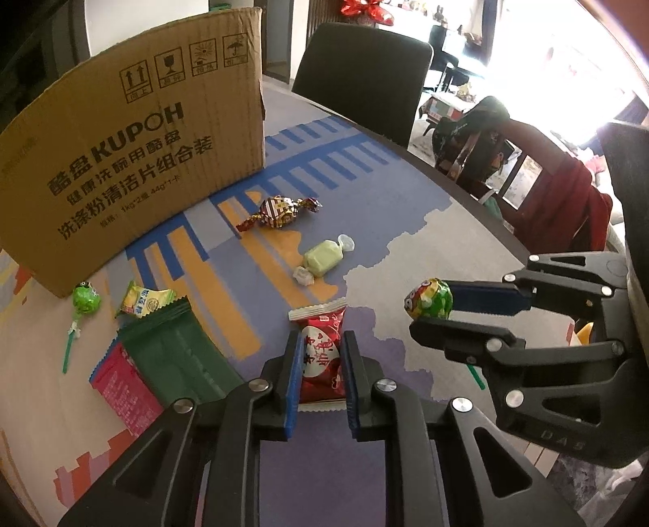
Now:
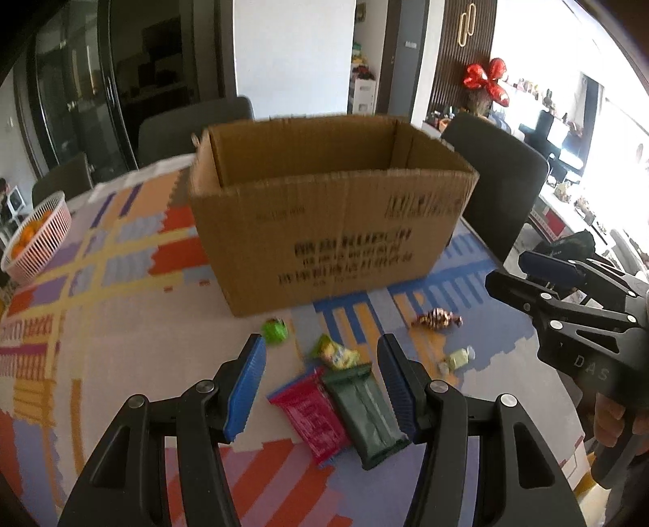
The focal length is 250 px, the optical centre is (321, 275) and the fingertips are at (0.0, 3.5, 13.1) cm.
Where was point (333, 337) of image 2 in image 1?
[143, 282]
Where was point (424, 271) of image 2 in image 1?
[255, 162]
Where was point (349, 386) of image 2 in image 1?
[153, 340]
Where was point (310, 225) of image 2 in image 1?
[51, 153]
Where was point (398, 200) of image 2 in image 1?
[133, 73]
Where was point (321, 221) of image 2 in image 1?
[59, 142]
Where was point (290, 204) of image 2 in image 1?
[21, 141]
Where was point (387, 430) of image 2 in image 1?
[215, 391]
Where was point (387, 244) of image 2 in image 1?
[156, 135]
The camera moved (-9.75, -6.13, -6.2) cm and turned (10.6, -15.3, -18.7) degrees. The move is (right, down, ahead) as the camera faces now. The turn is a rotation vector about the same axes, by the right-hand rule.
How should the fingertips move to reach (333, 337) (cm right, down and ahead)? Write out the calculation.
Match in image 1: (143, 282)
Lens distortion: too large to triangulate
Depth by eye ≈ 24.2 cm
Right of the camera = (x - centre x) × depth / focal length = (333 - 321) × 24.2 / 250 = 1.2 cm
Down from the camera = (y - centre y) × depth / focal length = (337 - 275) × 24.2 / 250 = 6.0 cm
From the fingertips = (right, down, depth) - fingertips = (1.2, 6.0, 24.2) - (0.0, 3.5, 13.1) = (1.2, 2.5, 11.1) cm
If I closed now, would that point be between the fingertips? no
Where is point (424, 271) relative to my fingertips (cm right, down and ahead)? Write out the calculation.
Match in image 1: (255, 162)
Lens distortion: too large to triangulate
Depth by eye ≈ 27.6 cm
Right of the camera ≈ 12.1 cm
Down from the camera ≈ -0.4 cm
From the fingertips = (right, down, depth) - fingertips = (12.1, -0.4, 27.6) - (0.0, 3.5, 13.1) = (12.1, -3.9, 14.5) cm
If I closed now, would that point be between the fingertips? no
